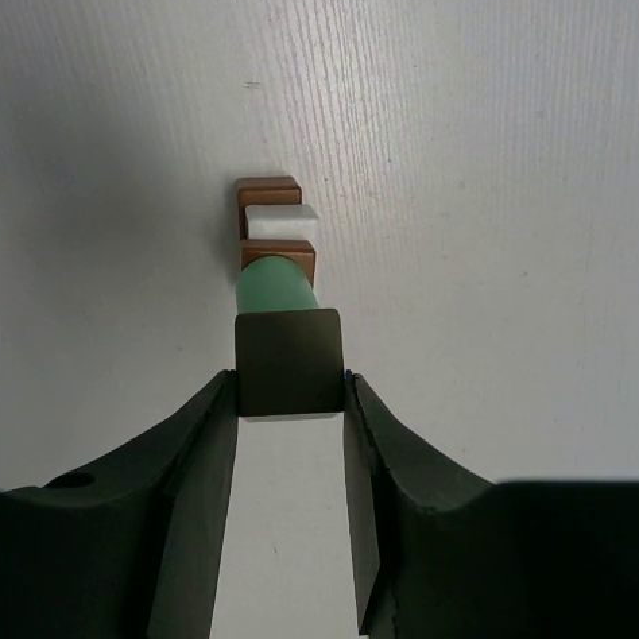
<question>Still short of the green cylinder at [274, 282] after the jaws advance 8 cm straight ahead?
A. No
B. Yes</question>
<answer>A.</answer>
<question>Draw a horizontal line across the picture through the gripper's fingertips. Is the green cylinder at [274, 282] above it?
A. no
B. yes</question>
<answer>B.</answer>
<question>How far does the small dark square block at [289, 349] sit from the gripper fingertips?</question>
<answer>12 mm</answer>
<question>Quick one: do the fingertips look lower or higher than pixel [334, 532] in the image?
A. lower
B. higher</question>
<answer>B.</answer>
